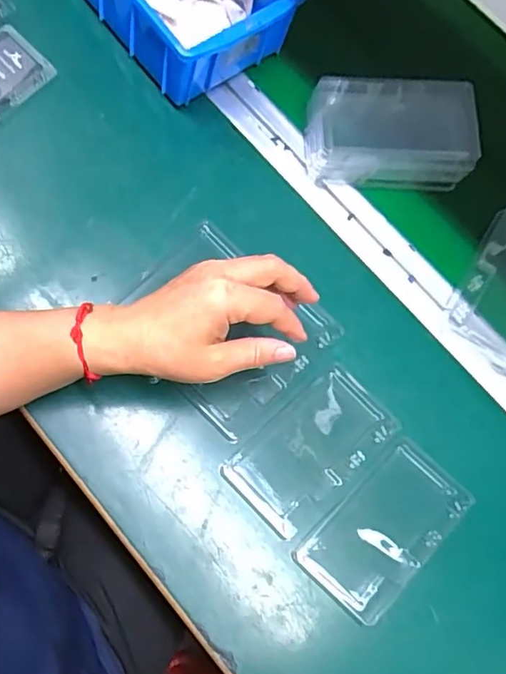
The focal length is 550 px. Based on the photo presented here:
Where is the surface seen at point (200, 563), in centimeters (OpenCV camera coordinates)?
(-4.2, 17.2, 39.3)

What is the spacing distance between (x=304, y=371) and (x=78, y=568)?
0.932 ft

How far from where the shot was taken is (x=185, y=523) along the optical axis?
1.313ft

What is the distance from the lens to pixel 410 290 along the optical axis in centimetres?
50.5

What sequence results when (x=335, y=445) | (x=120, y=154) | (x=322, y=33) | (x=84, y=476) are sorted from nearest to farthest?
(x=84, y=476) → (x=335, y=445) → (x=120, y=154) → (x=322, y=33)

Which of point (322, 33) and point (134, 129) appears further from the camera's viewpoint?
point (322, 33)

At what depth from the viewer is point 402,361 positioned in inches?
18.67

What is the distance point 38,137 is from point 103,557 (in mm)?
396

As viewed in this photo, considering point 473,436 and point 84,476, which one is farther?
point 473,436

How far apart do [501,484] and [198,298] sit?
0.281 m

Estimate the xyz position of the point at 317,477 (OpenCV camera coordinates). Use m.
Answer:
(0.045, 0.111, 0.428)

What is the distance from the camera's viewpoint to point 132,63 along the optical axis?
0.510 metres

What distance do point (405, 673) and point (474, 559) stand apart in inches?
3.87

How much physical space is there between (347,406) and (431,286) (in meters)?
0.134

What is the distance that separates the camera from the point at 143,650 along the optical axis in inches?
18.71

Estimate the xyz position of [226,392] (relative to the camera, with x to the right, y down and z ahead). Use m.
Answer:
(-0.025, 0.047, 0.437)

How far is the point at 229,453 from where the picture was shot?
42.5 cm

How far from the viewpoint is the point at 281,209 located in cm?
48.4

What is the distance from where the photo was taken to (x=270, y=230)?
1.564 ft

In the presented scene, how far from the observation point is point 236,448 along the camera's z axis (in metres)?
0.427

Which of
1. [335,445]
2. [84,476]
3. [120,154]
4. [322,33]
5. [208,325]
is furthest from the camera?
[322,33]

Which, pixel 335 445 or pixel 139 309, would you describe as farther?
pixel 335 445

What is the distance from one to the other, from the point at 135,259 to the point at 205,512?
0.696 ft
